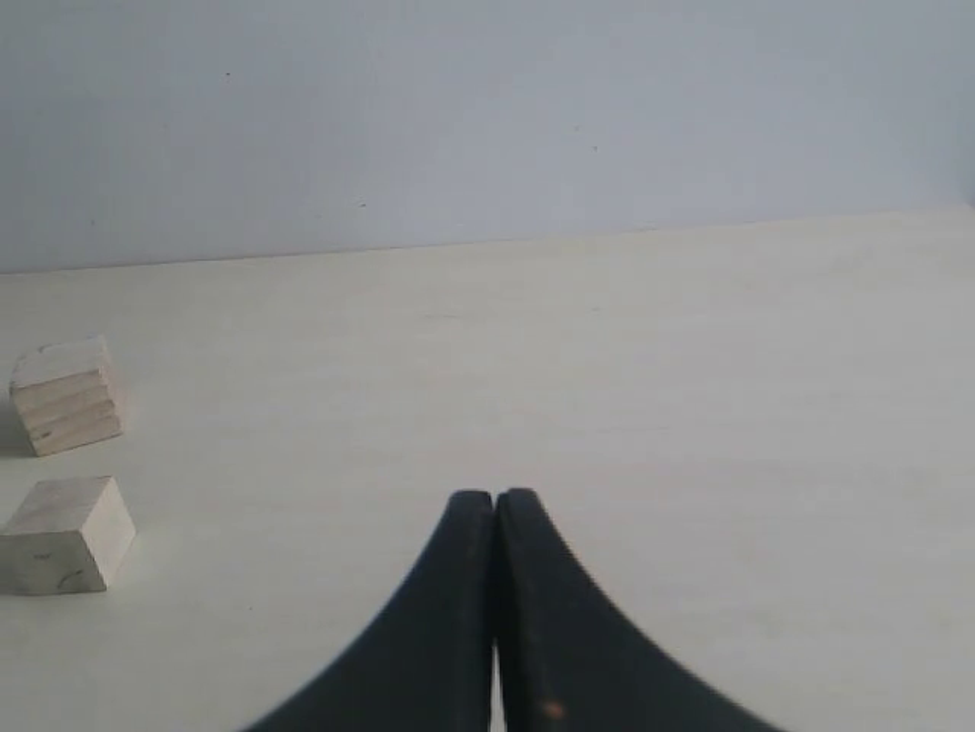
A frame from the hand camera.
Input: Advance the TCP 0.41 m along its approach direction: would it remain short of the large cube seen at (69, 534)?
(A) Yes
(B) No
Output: (B) No
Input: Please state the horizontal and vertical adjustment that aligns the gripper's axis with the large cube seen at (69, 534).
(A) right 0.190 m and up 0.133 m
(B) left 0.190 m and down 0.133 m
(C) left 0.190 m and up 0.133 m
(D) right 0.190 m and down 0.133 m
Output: (B) left 0.190 m and down 0.133 m
